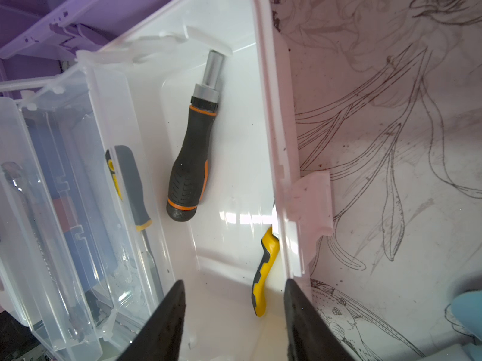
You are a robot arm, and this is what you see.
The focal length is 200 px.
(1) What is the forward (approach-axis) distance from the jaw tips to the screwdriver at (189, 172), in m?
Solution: Counting only the direction the gripper points, the screwdriver at (189, 172) is ahead of the jaw tips by 0.10 m.
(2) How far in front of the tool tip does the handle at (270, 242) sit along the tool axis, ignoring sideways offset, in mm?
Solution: To be level with the handle at (270, 242), the gripper must still advance 73 mm.
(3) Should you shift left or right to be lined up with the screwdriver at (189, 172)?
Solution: To line up with the screwdriver at (189, 172), the gripper must shift left.
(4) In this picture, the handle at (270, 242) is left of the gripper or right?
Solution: To reach the handle at (270, 242), the hand has to go right.
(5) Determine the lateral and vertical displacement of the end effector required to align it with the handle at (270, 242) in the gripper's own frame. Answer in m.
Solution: The in-plane displacement from the gripper axis to the handle at (270, 242) amounts to 0.03 m right and 0.04 m down.
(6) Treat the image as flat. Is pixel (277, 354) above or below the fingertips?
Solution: Pixel (277, 354) appears below the fingertips in the image.
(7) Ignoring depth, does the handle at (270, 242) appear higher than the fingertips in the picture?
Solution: Yes.
